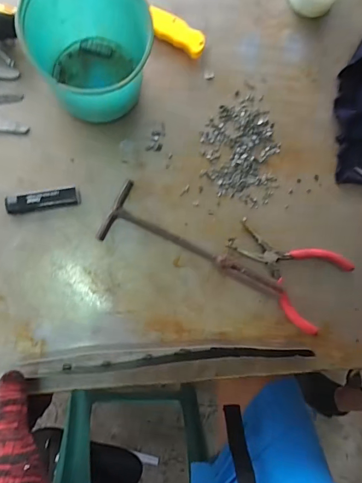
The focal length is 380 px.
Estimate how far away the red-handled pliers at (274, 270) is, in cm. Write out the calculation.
Edge pixels: (243, 218), (316, 334)
Physical size parallel to the image plane ≈ 16.4 cm
Apparent size = √((316 − 243)² + (334 − 218)²) = 137 px
Distance from the camera = focal length × physical size ÷ apparent size = 380 × 16.4 ÷ 137 = 45.5 cm
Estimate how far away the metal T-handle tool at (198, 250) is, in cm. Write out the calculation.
Edge pixels: (123, 187), (280, 296)
Physical size parallel to the image plane ≈ 22.5 cm
Apparent size = √((280 − 123)² + (296 − 187)²) = 191 px
Distance from the camera = focal length × physical size ÷ apparent size = 380 × 22.5 ÷ 191 = 44.8 cm
